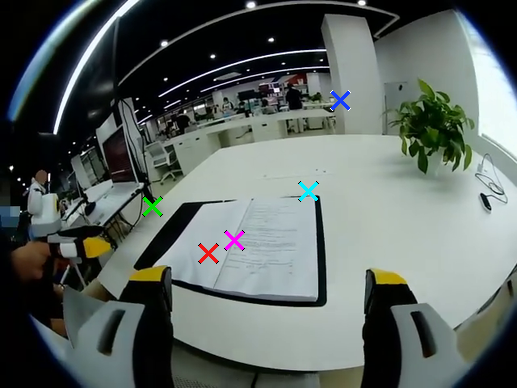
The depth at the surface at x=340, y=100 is 222.0 cm.
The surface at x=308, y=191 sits 50.8 cm from the camera.
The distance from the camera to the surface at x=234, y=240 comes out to 37.9 cm.
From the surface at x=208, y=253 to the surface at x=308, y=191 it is 33.1 cm.
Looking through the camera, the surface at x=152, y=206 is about 71.6 cm away.
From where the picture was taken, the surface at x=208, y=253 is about 35.8 cm away.
